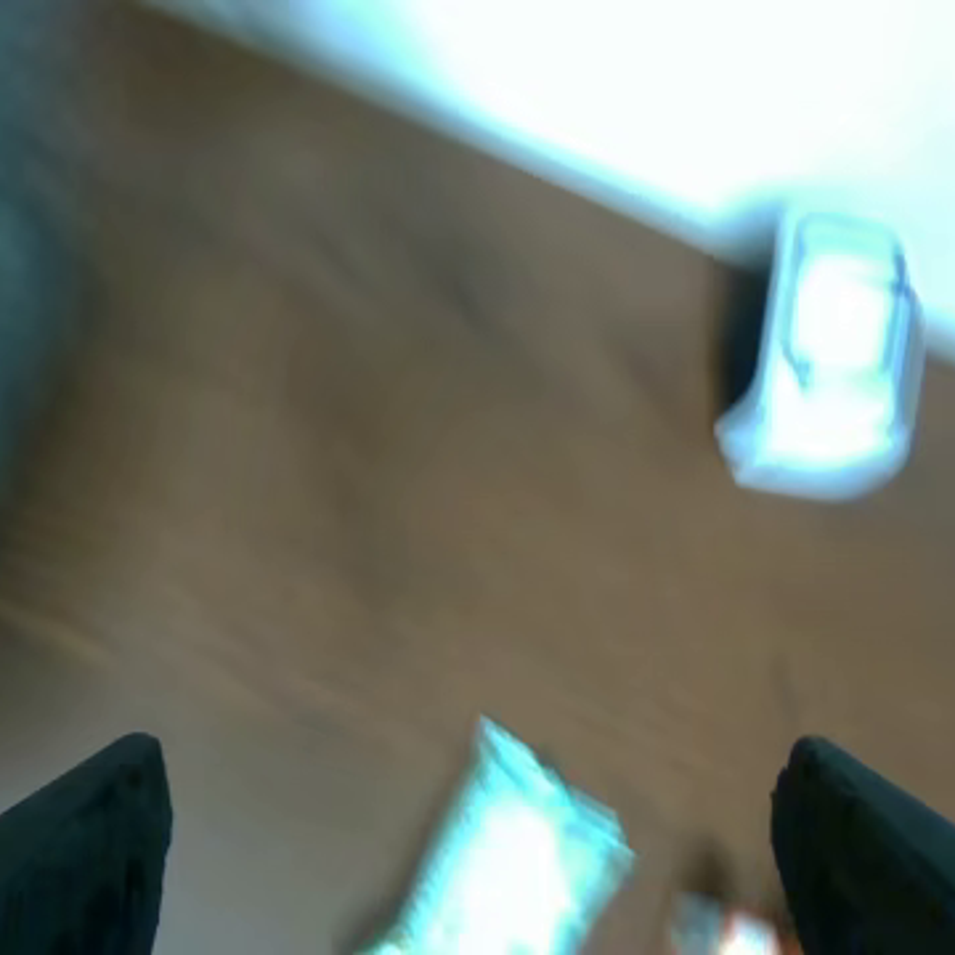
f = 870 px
Break down the path from the hand to the pale green packet into its three gripper-frame parts. Use inches.
Answer:
Estimate: 1.1 in right, 10.4 in down and 8.3 in forward.
